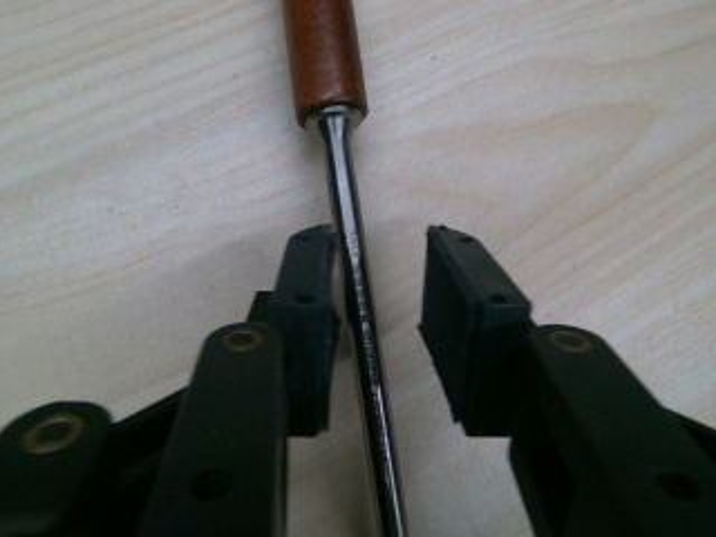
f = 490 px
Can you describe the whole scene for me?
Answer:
A slim metal rod with a brown handle lies on a pale surface with a wood-grain pattern. Two black gripper jaws are open on either side of the rod, with the left jaw closer to it. The handle is at the top of the view and runs out of the frame.
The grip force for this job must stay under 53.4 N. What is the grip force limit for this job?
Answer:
The grip force must stay under 53.4 N.
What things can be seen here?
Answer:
There is a tool with a brown handle and a shiny metal shaft, a pair of black gripper jaws, and a pale wood-grain surface.
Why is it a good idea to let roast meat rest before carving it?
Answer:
Resting helps the meat hold on to its juices, so less runs out when it is cut.
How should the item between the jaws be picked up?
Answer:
Line the jaws up on either side of the shaft and close them firmly, since the smooth metal could slip or turn.
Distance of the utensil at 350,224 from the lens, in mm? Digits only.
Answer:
100
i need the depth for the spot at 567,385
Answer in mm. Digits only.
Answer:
64
